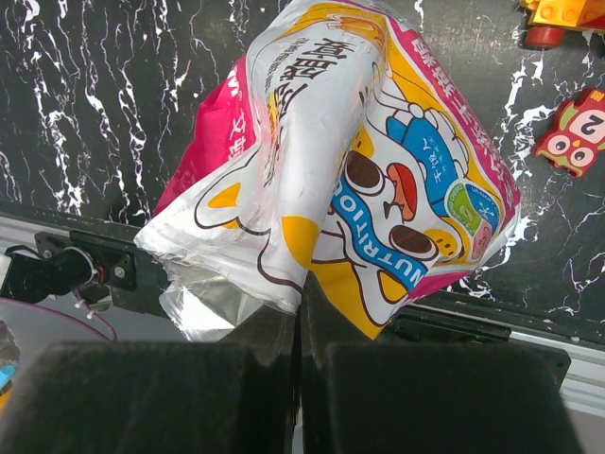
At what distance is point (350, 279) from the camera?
146mm

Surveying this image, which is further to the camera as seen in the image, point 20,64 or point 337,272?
point 20,64

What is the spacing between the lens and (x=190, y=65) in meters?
0.437

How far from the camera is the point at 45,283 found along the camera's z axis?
1.694ft

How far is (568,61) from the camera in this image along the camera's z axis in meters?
0.328

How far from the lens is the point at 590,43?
1.048 feet

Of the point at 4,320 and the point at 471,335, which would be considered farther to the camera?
the point at 4,320

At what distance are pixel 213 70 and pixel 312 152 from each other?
0.362 metres

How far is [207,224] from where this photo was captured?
0.133 metres

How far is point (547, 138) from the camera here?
1.113 feet

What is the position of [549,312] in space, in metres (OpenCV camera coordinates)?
(0.279, 0.093, 0.415)

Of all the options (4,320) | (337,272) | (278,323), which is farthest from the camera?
(4,320)

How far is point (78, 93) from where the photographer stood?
498 millimetres

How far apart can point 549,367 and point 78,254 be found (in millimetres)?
671

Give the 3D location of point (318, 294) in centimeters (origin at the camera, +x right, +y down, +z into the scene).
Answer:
(0.5, 2.0, 11.5)

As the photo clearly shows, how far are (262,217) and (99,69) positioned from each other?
478 mm

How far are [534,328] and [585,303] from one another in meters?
0.059
